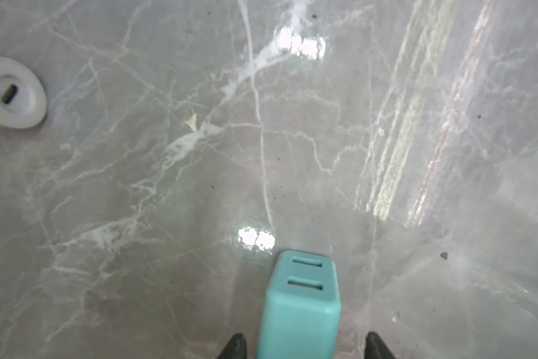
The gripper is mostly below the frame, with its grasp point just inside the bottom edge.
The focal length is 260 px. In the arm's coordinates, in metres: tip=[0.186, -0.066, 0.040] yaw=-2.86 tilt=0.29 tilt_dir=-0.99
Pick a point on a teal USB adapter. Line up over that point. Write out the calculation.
Teal USB adapter: pixel (297, 324)
Going straight down, the gripper lands at: (307, 346)
Gap right in the image ≈ -0.003 m
Gap up in the image ≈ 0.013 m
Image right, in the arm's axes = (cos(yaw), sin(yaw)) = (cos(-2.86), sin(-2.86)) = (-0.961, -0.278)
Image up, in the arm's axes = (-sin(yaw), cos(yaw)) = (0.278, -0.961)
Move = gap right · image right + gap up · image up = -0.003 · (-0.961, -0.278) + 0.013 · (0.278, -0.961) = (0.006, -0.012) m
Goal = tip + move = (0.186, -0.066) + (0.006, -0.012) = (0.192, -0.078) m
Distance to move = √(0.006² + (-0.012)²) = 0.013 m
Lined up to begin with (within 0.02 m)? 0.013 < 0.02, so yes
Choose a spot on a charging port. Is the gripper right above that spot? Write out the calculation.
Charging port: pixel (10, 95)
Going straight down, the gripper lands at: (307, 346)
Gap right in the image ≈ -0.119 m
Gap up in the image ≈ 0.086 m
Image right, in the arm's axes = (cos(yaw), sin(yaw)) = (cos(-2.86), sin(-2.86)) = (-0.961, -0.278)
Image up, in the arm's axes = (-sin(yaw), cos(yaw)) = (0.278, -0.961)
Move = gap right · image right + gap up · image up = -0.119 · (-0.961, -0.278) + 0.086 · (0.278, -0.961) = (0.138, -0.050) m
Goal = tip + move = (0.186, -0.066) + (0.138, -0.050) = (0.324, -0.116) m
Distance to move = √(0.138² + (-0.050)²) = 0.147 m
Lined up (within 0.02 m)? 0.147 ≥ 0.02, so no
